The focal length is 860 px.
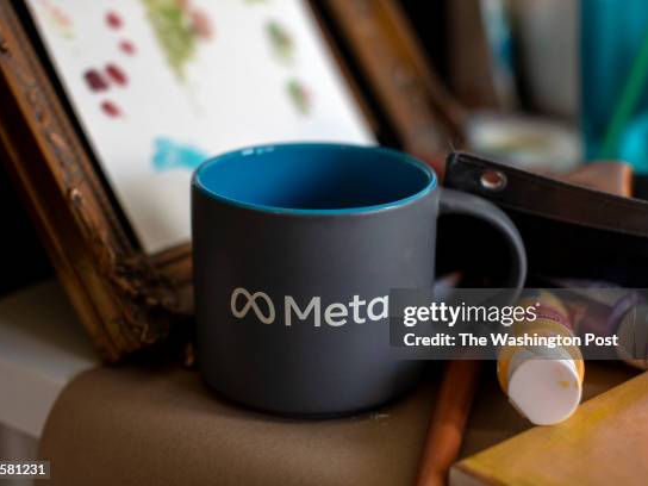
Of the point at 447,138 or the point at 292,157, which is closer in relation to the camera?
the point at 292,157

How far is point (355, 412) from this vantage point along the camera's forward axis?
0.38 m

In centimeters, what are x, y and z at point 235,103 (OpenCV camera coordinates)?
(-6, -9, 55)

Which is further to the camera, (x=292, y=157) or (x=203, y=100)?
(x=203, y=100)

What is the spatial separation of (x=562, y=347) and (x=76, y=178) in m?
0.25

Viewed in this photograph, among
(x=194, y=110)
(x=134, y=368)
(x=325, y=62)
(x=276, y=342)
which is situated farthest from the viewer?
(x=325, y=62)

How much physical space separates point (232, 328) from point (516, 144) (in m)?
0.47

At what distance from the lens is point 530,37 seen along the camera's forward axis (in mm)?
801

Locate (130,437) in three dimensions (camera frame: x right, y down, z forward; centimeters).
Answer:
(-9, 9, 39)

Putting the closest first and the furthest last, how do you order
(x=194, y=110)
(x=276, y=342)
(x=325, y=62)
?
(x=276, y=342) → (x=194, y=110) → (x=325, y=62)

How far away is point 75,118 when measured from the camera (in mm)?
460

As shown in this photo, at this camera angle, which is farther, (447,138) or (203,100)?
(447,138)

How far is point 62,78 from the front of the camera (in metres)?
0.46

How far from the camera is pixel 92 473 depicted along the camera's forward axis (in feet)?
1.29

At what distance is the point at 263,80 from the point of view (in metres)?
0.57

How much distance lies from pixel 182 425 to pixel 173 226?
0.43 ft

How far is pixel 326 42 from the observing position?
0.64 metres

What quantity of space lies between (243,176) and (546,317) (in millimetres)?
160

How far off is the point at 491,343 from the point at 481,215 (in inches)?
2.7

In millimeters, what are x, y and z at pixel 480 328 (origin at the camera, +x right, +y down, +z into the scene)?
(78, 42, 426)

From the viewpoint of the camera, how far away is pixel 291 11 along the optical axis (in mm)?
612

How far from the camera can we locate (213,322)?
1.25 ft

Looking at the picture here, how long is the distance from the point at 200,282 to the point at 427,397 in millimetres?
120
